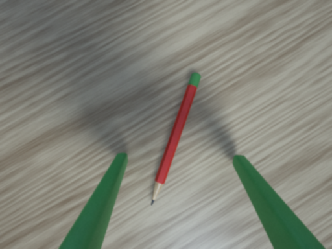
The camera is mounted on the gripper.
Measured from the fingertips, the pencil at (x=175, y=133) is 0.7 inches away.
